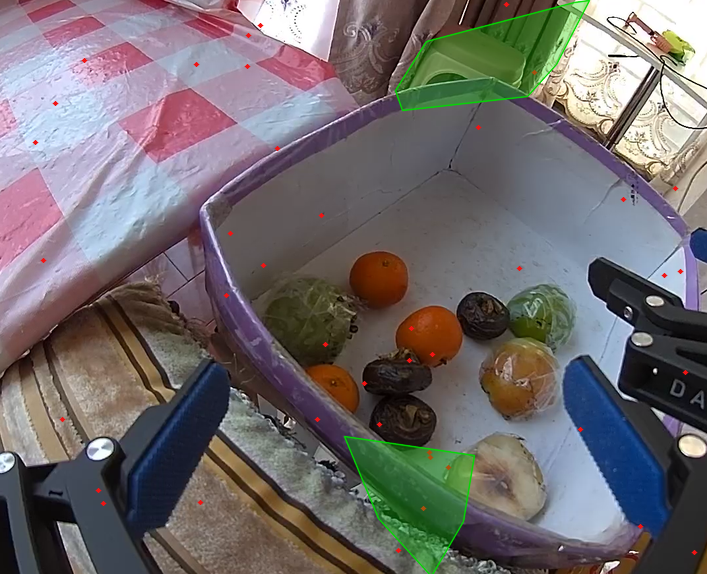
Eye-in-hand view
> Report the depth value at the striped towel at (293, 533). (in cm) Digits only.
11.6
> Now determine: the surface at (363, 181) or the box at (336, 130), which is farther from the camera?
surface at (363, 181)
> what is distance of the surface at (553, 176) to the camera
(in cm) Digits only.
34.3
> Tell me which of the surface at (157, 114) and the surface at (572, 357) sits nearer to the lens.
surface at (157, 114)
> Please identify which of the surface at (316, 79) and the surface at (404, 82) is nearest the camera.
surface at (316, 79)
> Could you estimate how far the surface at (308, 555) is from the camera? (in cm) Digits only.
11.2
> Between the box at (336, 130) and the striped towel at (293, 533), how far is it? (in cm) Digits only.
20.8
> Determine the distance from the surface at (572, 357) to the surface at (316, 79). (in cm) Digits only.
29.9
